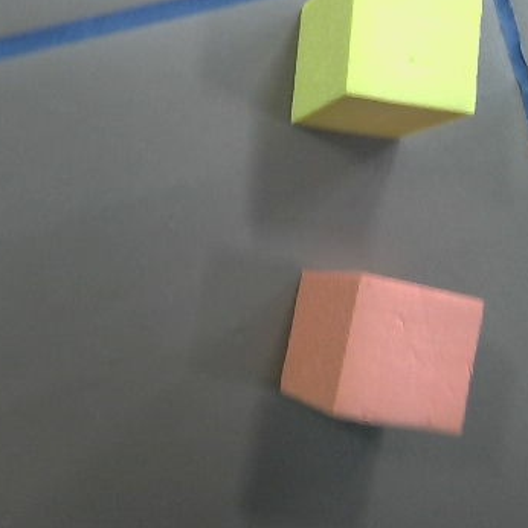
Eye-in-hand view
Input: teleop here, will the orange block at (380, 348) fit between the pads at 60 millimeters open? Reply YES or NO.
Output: NO
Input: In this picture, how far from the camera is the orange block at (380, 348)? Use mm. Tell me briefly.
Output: 311 millimeters from the camera.
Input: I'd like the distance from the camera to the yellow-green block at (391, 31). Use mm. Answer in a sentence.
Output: That's 312 millimeters.
